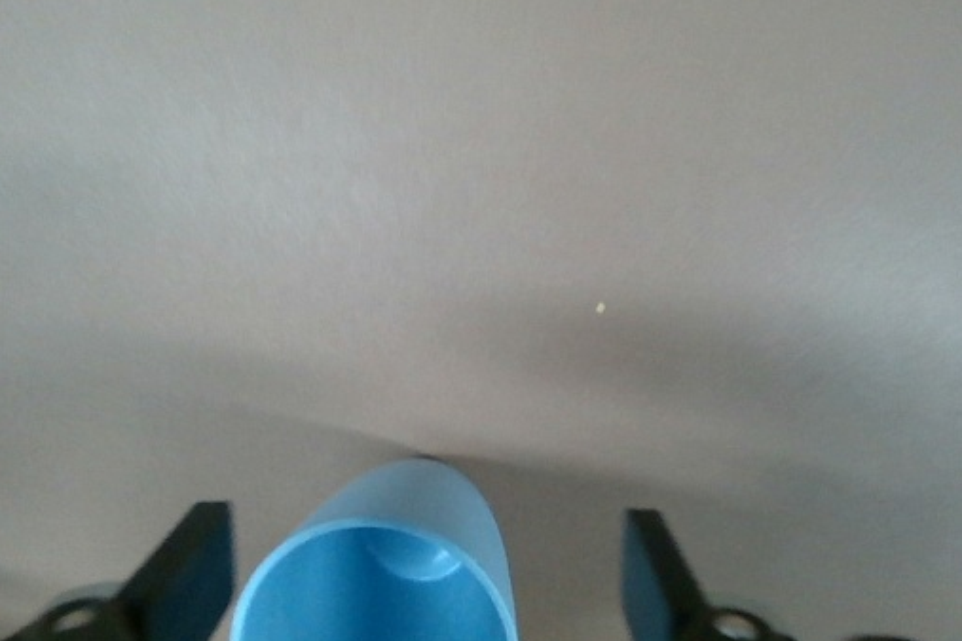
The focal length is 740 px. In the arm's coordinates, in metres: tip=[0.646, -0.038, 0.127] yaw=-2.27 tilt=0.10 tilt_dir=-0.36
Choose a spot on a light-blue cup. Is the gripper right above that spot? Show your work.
Light-blue cup: pixel (378, 621)
Where the gripper would land: (439, 516)
Error right in the picture ≈ -0.030 m
Error up in the picture ≈ -0.062 m
Picture right, in the arm's axes = (cos(yaw), sin(yaw)) = (cos(-2.27), sin(-2.27)) = (-0.644, -0.765)
Picture up, in the arm's axes = (-sin(yaw), cos(yaw)) = (0.765, -0.644)
Move = error right · picture right + error up · picture up = -0.030 · (-0.644, -0.765) + (-0.062) · (0.765, -0.644) = (-0.028, 0.063) m
Goal = tip + move = (0.646, -0.038) + (-0.028, 0.063) = (0.618, 0.025) m
Length of the move = √((-0.028)² + 0.063²) = 0.069 m
Lined up (within 0.02 m)? 0.069 ≥ 0.02, so no
